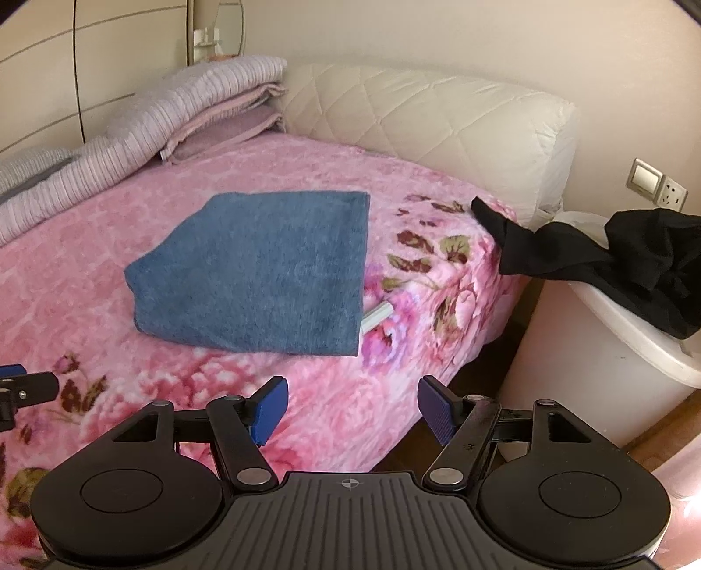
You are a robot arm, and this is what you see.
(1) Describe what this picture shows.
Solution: A robot gripper faces a bed with a pink floral cover and a piece of blue fabric lying on it, with pillows at the far left and a white bin with dark cloth over its rim to the right.
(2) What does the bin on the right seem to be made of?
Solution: It seems to be made of plastic.
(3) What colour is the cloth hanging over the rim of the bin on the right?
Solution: Black
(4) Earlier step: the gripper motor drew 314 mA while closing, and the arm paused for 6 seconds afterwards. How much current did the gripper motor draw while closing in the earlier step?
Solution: The gripper motor drew 314 mA while closing.
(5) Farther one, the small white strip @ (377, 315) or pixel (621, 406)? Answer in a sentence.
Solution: Pixel (621, 406) is deeper.
